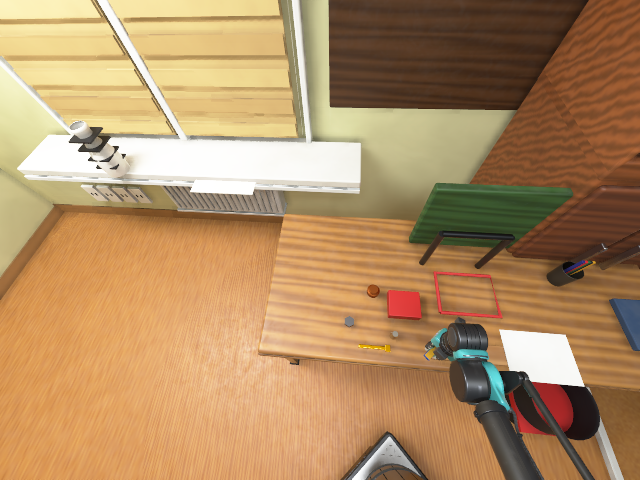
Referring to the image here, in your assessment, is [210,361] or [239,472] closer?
[239,472]

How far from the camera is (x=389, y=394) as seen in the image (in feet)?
5.186

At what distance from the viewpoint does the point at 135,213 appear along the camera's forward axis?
7.674ft

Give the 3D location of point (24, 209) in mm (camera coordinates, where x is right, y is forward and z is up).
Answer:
(-2441, 2132, 252)

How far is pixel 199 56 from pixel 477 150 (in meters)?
1.470

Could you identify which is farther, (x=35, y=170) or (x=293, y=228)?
(x=35, y=170)

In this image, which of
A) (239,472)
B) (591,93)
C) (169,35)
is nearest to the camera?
(591,93)

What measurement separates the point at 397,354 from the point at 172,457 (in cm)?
146.2

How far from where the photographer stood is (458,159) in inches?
59.58

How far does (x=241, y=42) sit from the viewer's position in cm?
103.8

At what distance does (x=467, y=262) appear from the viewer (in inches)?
47.35

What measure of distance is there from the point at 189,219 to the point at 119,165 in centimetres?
100.4

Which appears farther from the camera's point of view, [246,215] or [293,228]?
[246,215]

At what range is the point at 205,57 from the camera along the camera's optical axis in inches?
43.71

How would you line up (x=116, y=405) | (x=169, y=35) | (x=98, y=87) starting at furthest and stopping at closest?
(x=116, y=405)
(x=98, y=87)
(x=169, y=35)

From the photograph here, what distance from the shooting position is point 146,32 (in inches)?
41.28

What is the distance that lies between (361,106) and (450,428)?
183.9cm

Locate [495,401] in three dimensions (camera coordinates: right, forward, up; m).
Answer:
(0.378, 0.556, -0.348)

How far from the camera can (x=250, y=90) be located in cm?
121.8

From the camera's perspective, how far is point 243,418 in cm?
155.0

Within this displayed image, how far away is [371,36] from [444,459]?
6.907 ft

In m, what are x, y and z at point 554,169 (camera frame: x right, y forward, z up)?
(0.882, 0.971, 0.265)

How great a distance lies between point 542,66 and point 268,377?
2.108 metres
